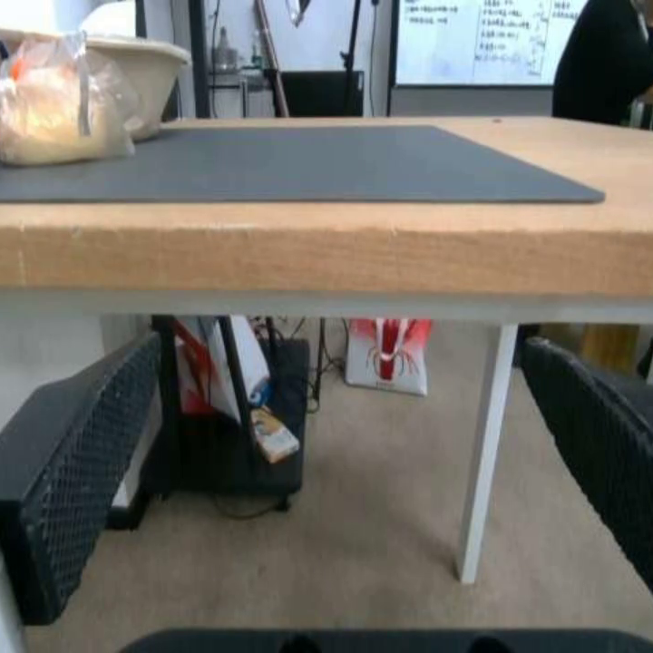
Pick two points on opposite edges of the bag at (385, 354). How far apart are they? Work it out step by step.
Actual span ≈ 25.7 cm
Opposite edges: (348, 352), (424, 357)
Apparent span = √((424 - 348)² + (357 - 352)²) = 76 px
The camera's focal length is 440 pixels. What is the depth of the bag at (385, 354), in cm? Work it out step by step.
Depth = focal length · actual span / apparent span = 440 · 25.7 / 76 = 148.8 cm
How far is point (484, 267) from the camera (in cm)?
16.4
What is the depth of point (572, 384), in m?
0.10
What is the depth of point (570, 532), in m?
1.04
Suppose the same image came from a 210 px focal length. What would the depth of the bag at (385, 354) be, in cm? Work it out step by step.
Depth = focal length · actual span / apparent span = 210 · 25.7 / 76 = 71.0 cm
